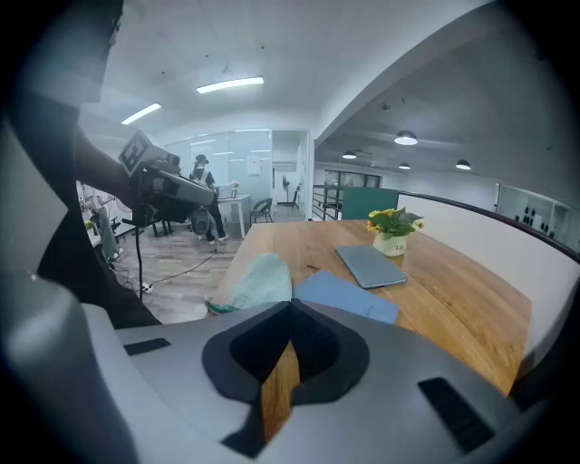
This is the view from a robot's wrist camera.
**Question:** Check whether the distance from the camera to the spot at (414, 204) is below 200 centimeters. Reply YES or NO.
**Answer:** YES

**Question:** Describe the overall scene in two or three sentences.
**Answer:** This is a wide fisheye view of an indoor, office-like room, with a gripper in the foreground over a table. On the table are a flat grey object, a blue flat item, a crumpled pale green cloth-like item and a pot of yellow flowers. In the background a person stands near a white table, and there are glass panels and ceiling lights.

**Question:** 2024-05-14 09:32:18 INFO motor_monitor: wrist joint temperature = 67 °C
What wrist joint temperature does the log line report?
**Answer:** The log line reports a wrist joint temperature of 67 °C.

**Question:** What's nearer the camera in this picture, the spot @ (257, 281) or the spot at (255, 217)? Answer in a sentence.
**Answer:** The spot @ (257, 281) is closer.

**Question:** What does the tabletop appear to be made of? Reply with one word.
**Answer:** Wood

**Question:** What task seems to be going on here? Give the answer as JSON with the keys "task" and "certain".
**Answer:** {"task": "a gripper is positioned at a table with several items, possibly to handle or tidy them", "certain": false}

